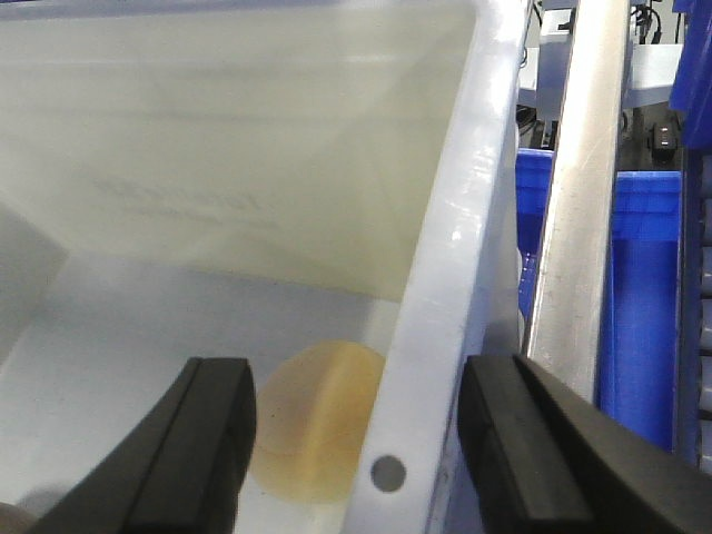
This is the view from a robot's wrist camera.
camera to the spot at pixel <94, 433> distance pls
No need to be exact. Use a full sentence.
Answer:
By my estimate, the spot at pixel <94, 433> is 38 cm from the camera.
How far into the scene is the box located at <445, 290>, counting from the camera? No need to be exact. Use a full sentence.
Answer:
The depth of the box located at <445, 290> is 10 cm.
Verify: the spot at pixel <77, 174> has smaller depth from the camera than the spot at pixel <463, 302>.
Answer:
Nope
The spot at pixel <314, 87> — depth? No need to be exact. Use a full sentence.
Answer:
Looking through the camera, the spot at pixel <314, 87> is about 21 cm away.
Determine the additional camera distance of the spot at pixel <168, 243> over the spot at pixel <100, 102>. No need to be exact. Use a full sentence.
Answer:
The camera's distance to the spot at pixel <168, 243> is greater than its distance to the spot at pixel <100, 102> by 14 cm.
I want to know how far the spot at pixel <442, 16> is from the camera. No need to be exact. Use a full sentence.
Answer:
Along the camera's viewing axis, the spot at pixel <442, 16> is 16 cm out.
